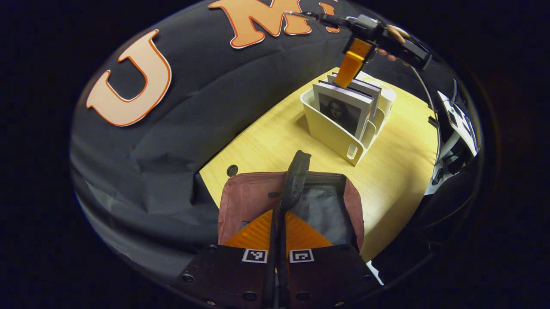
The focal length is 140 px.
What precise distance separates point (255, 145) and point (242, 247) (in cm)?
53.1

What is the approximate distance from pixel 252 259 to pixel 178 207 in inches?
21.27

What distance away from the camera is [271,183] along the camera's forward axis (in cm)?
37.6

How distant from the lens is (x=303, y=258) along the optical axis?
0.057 meters

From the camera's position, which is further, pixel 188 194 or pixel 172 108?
pixel 188 194

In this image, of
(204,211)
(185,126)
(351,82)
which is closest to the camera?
(351,82)

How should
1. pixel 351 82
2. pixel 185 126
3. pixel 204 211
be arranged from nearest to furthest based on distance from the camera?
pixel 351 82 < pixel 185 126 < pixel 204 211

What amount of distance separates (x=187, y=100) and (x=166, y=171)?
336 millimetres

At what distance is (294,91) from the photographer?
676mm

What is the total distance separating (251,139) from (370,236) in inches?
25.11

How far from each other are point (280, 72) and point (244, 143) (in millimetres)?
399

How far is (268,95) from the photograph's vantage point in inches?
22.07

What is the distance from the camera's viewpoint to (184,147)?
0.449 meters

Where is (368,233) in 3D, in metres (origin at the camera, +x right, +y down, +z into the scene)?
(0.287, 0.269, 0.282)

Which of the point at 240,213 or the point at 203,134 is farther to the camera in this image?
the point at 203,134

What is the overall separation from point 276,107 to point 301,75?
23.7 centimetres

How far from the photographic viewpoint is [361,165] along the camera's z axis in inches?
15.77

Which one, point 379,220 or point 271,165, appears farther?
point 271,165

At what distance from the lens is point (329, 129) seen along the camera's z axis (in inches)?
14.74

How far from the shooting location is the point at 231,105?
469 mm

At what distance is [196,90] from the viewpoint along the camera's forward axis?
1.077 ft

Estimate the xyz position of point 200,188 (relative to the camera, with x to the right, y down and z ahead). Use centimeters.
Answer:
(-33.8, 16.7, 54.7)

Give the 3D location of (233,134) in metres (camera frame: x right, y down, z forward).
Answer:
(-0.185, -0.115, 0.600)
